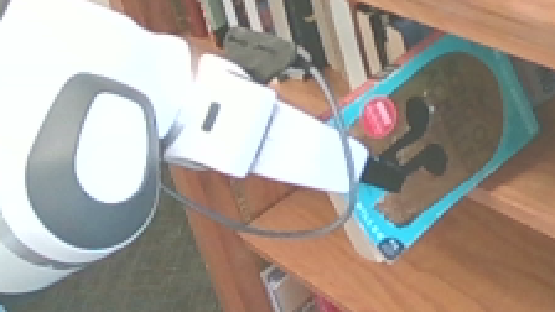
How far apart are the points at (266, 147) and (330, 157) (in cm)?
4.4
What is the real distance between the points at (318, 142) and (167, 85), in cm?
10.8
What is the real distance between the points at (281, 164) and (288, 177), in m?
0.010
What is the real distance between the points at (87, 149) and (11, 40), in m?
0.084
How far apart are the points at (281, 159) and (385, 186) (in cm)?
16.3
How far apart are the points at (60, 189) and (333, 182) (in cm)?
18.3
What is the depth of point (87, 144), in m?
0.574
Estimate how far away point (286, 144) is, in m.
0.652
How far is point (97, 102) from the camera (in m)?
0.588
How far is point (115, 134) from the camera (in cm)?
58.8
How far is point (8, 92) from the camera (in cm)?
58.4
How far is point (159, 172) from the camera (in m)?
0.607
